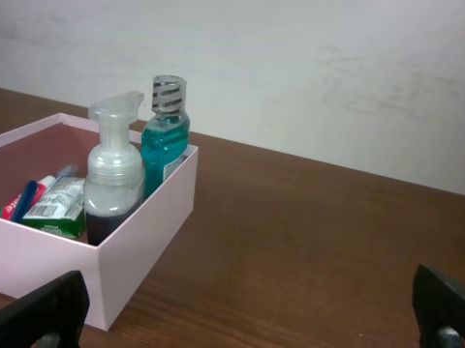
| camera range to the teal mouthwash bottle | 0.301 m |
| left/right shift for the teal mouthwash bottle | Left 0.070 m |
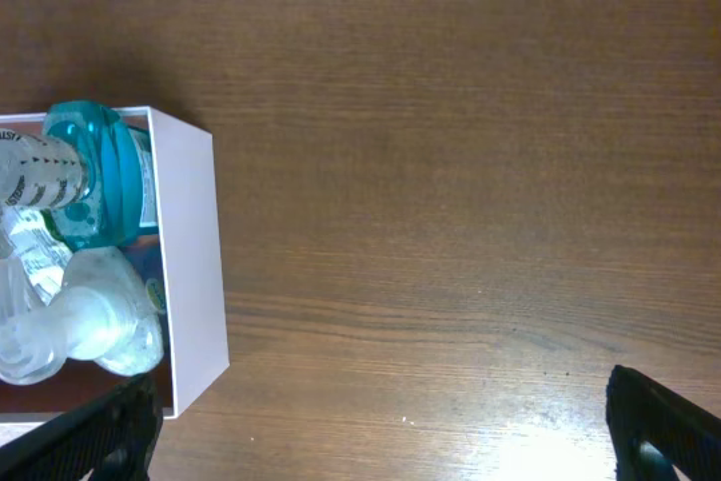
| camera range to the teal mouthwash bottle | 0.200 m |
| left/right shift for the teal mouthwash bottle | Left 0.137 m |
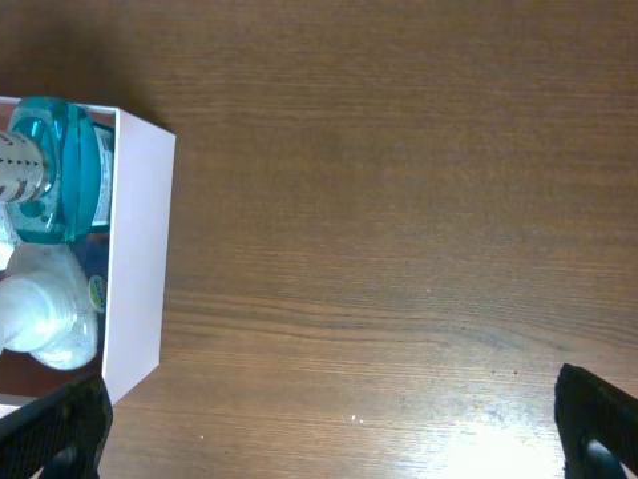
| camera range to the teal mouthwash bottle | 0.206 m |
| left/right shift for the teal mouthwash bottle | Left 0.135 m |
